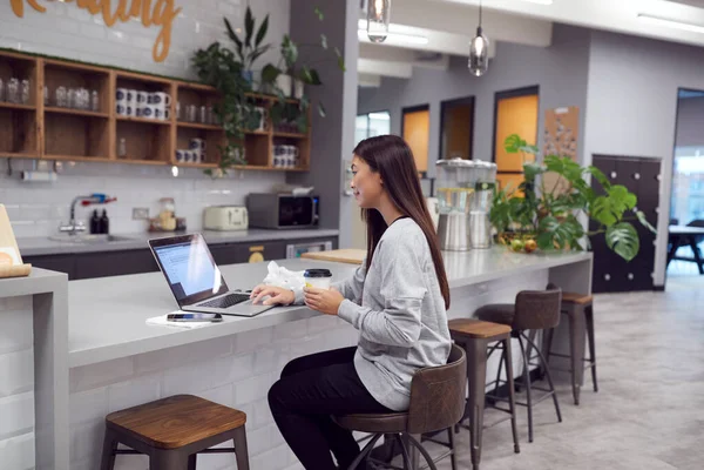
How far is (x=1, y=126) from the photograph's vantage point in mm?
4316

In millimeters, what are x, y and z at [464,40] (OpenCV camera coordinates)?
(1494, -2590, 8812)

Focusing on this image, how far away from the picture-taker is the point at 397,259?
6.31ft

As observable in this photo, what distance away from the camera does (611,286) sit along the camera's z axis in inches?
331

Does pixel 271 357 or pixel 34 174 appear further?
pixel 34 174

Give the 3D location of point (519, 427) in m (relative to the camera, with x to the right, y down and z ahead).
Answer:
(0.96, 1.10, 3.79)

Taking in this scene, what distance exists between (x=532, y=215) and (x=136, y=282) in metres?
2.95

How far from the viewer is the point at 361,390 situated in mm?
2004

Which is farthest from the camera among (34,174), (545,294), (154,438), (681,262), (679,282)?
(681,262)

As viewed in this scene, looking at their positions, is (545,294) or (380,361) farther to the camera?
(545,294)

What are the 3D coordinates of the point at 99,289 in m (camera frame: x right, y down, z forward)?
(-0.91, 0.20, 2.37)

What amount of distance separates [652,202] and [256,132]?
564 centimetres

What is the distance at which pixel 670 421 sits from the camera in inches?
154

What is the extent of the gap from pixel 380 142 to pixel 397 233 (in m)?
0.31

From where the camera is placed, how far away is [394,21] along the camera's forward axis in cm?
738

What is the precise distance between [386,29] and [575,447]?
2359mm

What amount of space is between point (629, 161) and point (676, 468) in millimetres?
5846

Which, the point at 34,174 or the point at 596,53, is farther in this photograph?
the point at 596,53

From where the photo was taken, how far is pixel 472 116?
31.2 feet

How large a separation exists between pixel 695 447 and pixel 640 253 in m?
5.46

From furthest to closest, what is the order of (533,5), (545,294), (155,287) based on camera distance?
(533,5)
(545,294)
(155,287)

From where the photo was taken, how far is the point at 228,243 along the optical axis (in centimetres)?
493

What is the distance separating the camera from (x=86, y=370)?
194cm
